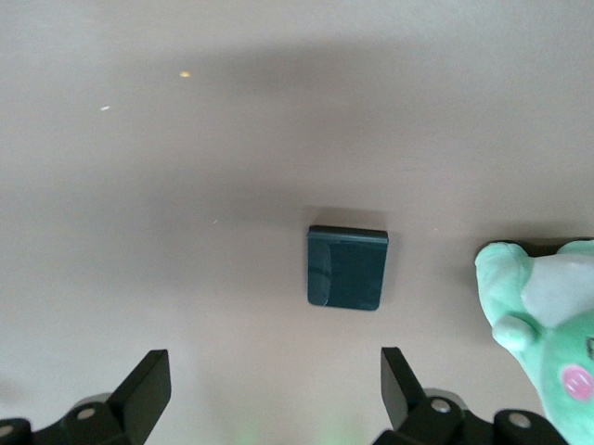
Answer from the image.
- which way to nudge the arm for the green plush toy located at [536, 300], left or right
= right
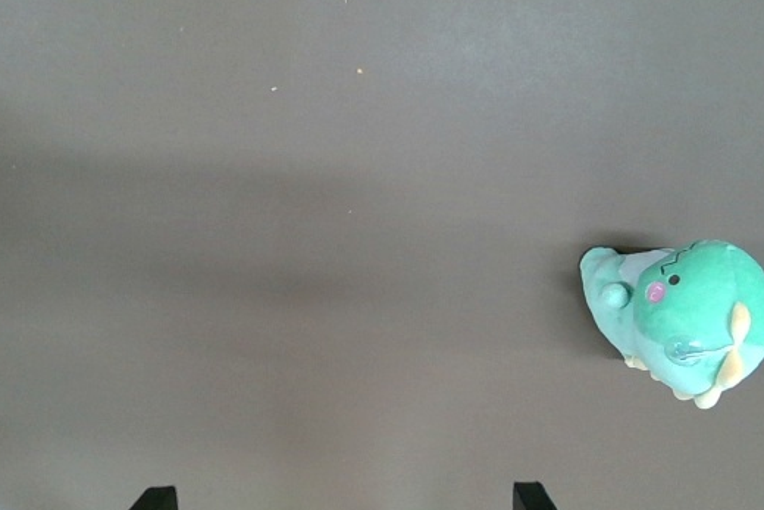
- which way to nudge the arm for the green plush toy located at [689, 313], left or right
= right
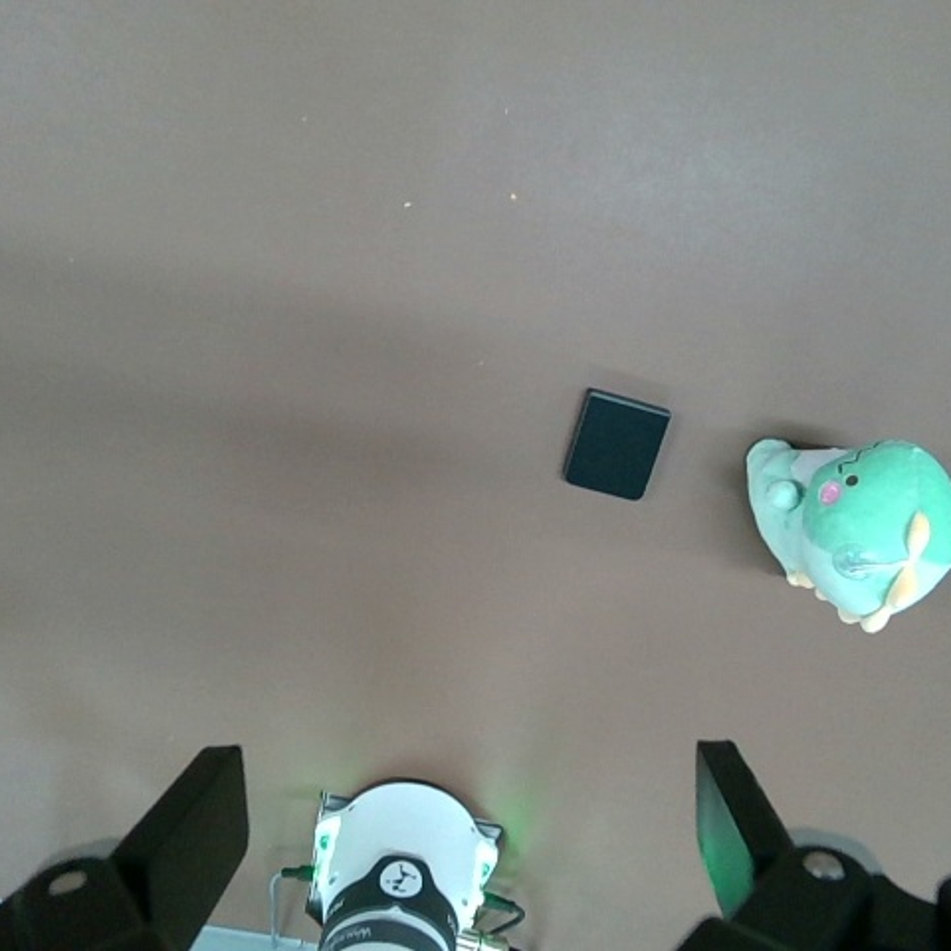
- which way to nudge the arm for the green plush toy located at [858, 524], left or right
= right
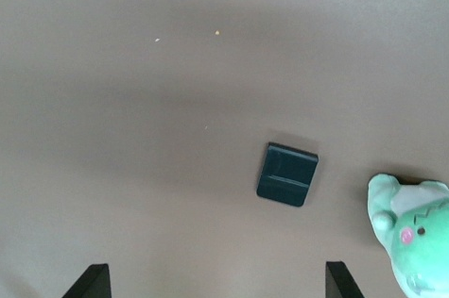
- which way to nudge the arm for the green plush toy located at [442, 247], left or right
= right
